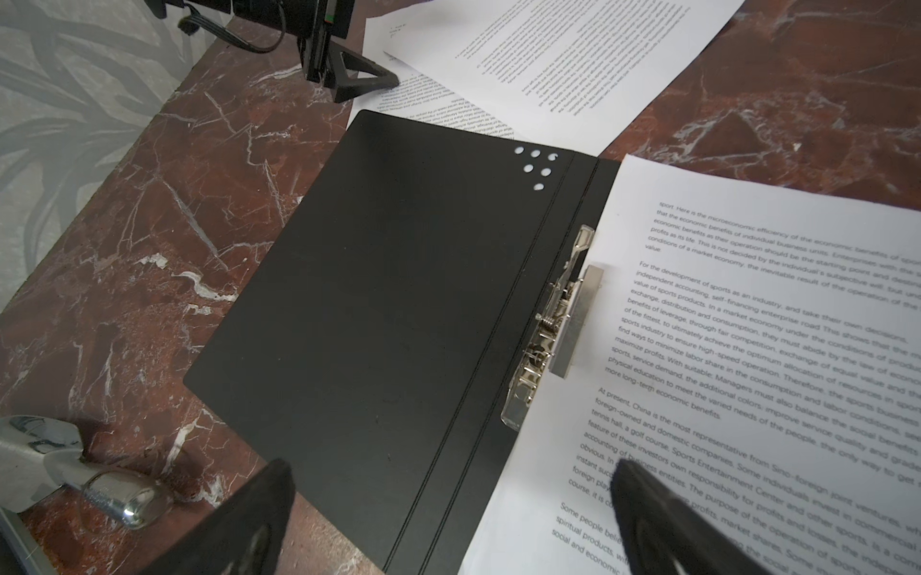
**Could you estimate how far the metal clip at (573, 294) is from the fingertips of the gripper (cm)? Reply in plain English.**
Estimated at 15.3 cm.

**tcp to the folder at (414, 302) along the approach axis, how far
Give it in cm. Reply in plain English.**
The folder: 16.1 cm.

**Does the folder lie on the left-hand or right-hand side of the gripper? Reply in plain English.**
Left, no doubt.

